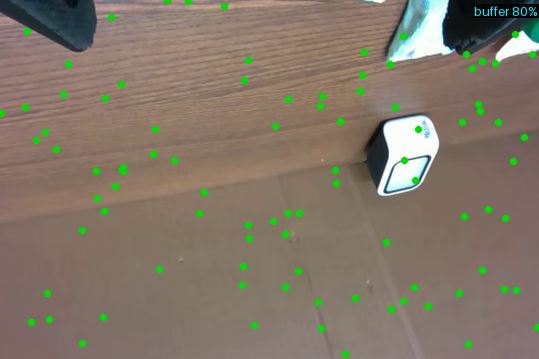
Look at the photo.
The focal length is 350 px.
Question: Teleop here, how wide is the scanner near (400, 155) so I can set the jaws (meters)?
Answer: Approximately 0.13 m

